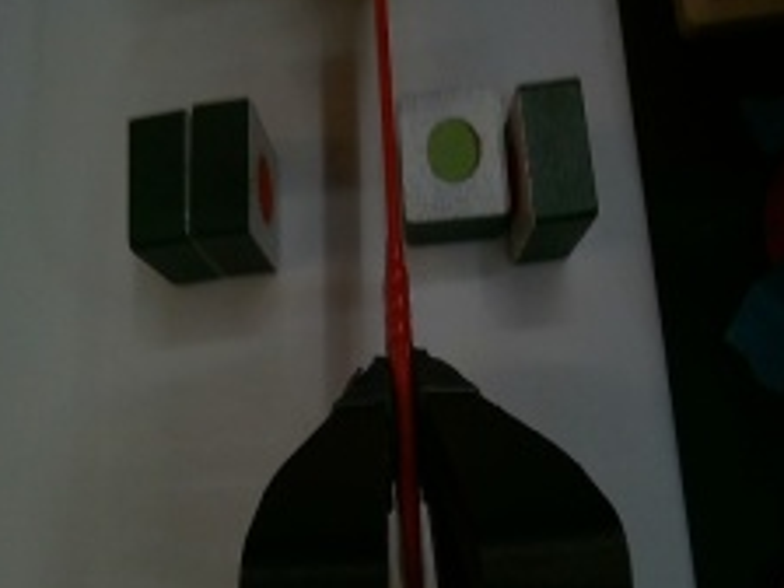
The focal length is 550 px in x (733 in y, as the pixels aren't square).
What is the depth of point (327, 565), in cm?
7.2
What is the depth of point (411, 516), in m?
0.11
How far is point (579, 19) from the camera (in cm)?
24.5
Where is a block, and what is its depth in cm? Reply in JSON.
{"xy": [551, 162], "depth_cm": 19.4}
